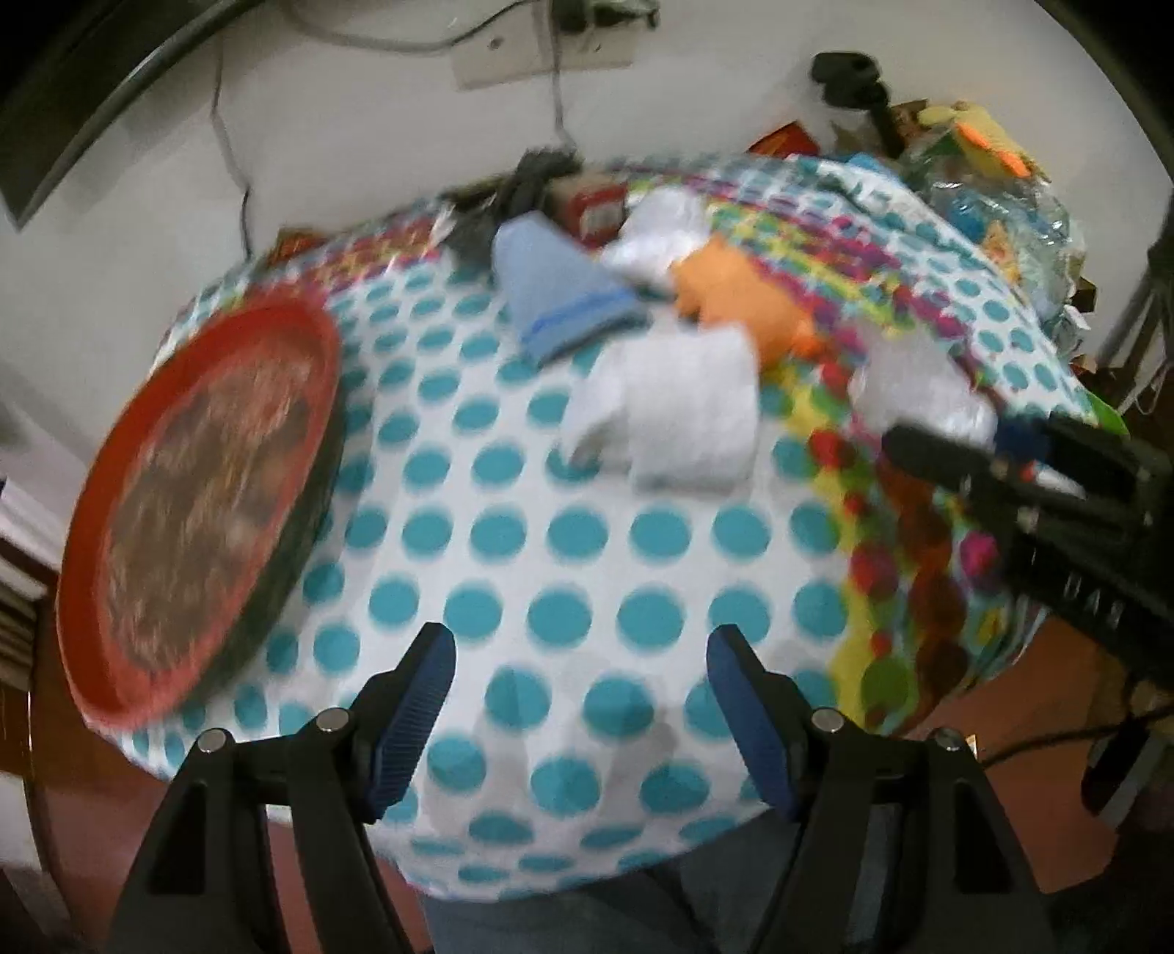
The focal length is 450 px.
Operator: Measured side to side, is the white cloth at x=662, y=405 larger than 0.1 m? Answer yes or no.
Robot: no
